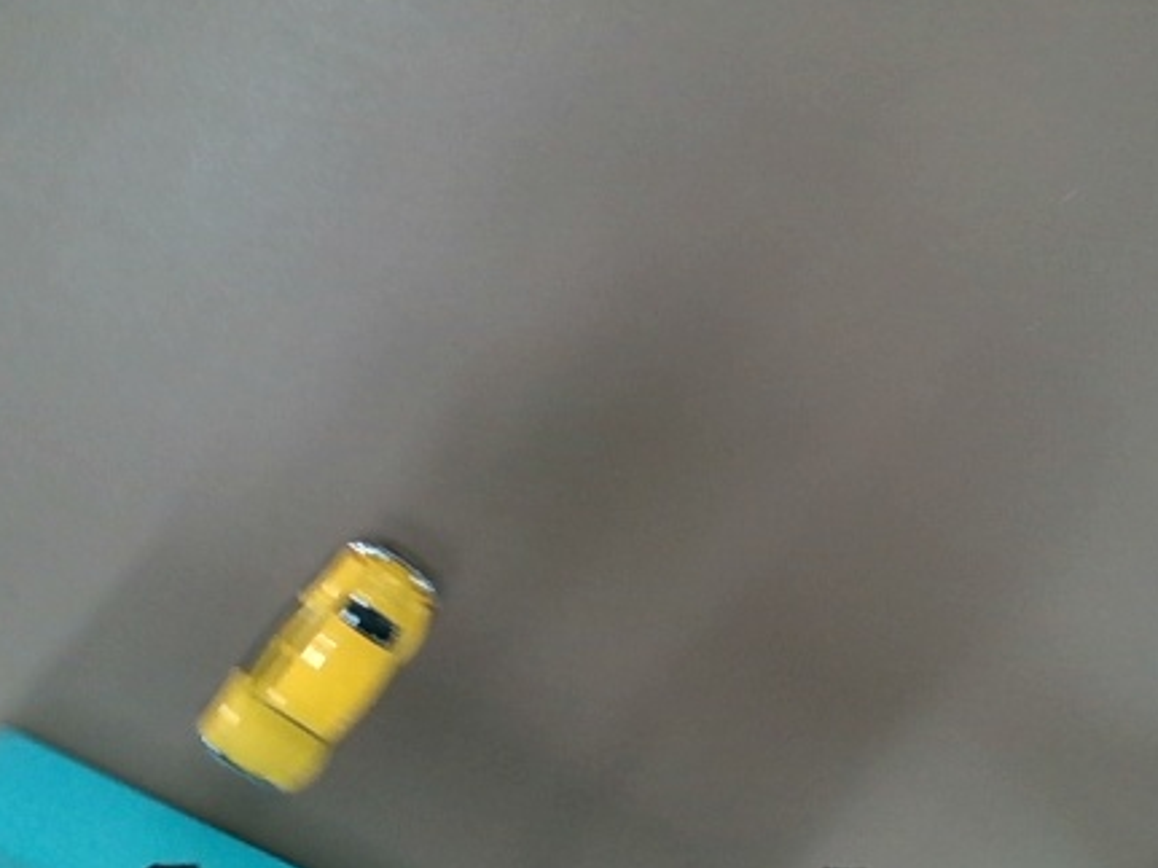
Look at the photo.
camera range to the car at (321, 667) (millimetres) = 378
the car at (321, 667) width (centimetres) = 5
